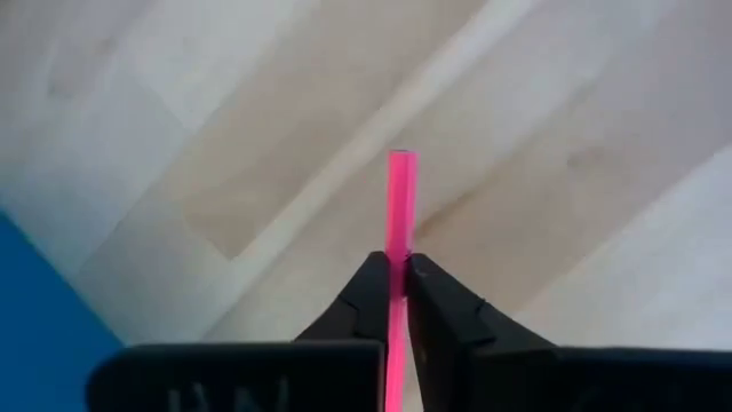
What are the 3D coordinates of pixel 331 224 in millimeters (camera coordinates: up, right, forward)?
(-6, -15, 147)

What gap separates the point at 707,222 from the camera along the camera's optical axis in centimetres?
13.0

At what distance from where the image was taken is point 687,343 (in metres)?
0.137

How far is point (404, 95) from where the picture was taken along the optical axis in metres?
0.136

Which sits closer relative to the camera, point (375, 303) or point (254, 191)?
point (375, 303)

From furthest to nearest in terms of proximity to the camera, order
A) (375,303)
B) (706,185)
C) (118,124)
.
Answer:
(118,124) > (706,185) > (375,303)

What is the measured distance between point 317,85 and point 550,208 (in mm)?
98

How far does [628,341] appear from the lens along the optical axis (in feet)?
0.458

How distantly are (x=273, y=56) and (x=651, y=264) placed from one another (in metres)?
0.160

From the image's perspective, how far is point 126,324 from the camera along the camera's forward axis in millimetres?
164

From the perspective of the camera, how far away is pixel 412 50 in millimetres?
134

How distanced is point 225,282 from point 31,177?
0.097 metres

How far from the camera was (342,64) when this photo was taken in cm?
13.7

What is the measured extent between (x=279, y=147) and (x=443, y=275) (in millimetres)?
87

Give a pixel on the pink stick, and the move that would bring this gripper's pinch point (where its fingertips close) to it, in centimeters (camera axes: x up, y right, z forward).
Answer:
(399,218), offset (1.7, -0.2, -0.9)

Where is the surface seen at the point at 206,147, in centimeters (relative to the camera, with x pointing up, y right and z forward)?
(2.5, -6.5, 14.8)

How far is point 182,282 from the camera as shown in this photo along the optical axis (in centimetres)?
15.8

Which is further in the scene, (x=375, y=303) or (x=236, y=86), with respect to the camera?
(x=236, y=86)
